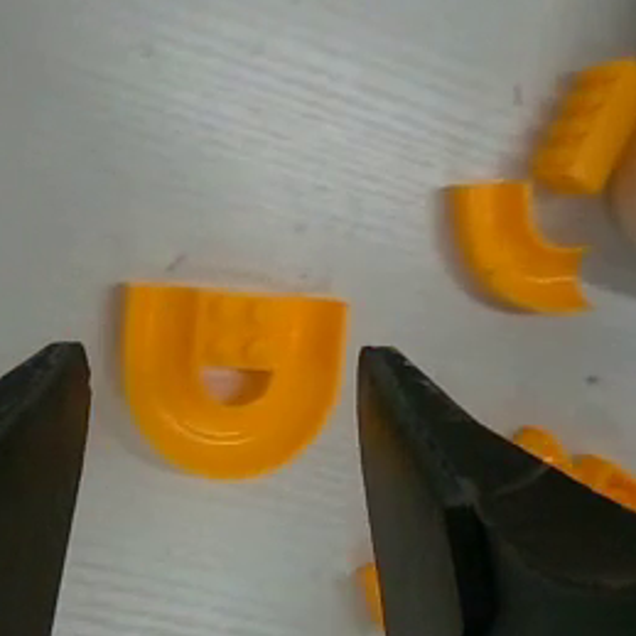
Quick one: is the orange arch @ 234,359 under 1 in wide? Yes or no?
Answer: no
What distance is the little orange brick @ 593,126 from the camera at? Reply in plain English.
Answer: Relative to the camera, the little orange brick @ 593,126 sits at a depth of 21.9 cm.
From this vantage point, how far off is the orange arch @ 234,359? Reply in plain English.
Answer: The camera is separated from the orange arch @ 234,359 by 19.8 cm.
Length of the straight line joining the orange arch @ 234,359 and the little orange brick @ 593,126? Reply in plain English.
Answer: From the orange arch @ 234,359 to the little orange brick @ 593,126 it is 9.8 cm.
